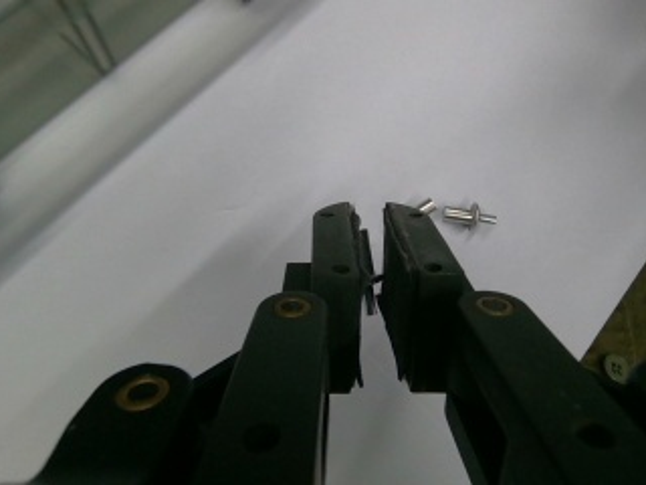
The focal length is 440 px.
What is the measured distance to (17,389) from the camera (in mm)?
116

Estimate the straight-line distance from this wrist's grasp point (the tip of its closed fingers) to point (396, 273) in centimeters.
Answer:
2.4

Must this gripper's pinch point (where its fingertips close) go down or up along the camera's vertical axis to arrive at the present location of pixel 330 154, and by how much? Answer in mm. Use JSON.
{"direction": "up", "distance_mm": 30}

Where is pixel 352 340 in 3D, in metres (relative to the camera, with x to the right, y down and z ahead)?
(0.005, 0.018, 0.080)

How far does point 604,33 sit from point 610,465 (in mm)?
183

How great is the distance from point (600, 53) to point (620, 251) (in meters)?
0.078

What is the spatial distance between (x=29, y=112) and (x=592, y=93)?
0.190 m

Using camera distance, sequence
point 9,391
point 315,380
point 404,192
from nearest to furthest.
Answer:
1. point 315,380
2. point 9,391
3. point 404,192

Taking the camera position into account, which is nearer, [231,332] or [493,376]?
[493,376]

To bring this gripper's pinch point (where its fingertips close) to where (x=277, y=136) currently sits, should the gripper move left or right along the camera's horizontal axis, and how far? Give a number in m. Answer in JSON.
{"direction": "left", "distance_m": 0.028}

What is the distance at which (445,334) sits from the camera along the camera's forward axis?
7.8cm

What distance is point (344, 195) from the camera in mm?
139

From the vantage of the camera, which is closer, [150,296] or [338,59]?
[150,296]

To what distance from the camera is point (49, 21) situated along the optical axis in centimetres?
12.9

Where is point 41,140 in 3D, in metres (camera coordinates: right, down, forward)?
(-0.079, -0.029, 0.126)

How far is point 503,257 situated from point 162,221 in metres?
0.110

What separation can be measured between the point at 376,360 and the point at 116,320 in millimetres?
76

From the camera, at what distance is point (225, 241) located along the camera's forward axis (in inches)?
5.15

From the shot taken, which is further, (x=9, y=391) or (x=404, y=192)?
(x=404, y=192)

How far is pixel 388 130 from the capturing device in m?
0.145

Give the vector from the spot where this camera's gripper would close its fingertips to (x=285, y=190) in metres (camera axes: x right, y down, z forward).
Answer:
(-0.026, -0.018, 0.025)

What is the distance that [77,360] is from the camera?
4.70 inches

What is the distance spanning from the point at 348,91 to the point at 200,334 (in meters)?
0.089

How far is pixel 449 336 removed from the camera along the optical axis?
0.256ft

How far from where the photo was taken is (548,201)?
0.501ft

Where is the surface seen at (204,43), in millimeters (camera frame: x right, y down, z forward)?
(-37, -62, 138)

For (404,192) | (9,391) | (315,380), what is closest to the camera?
(315,380)
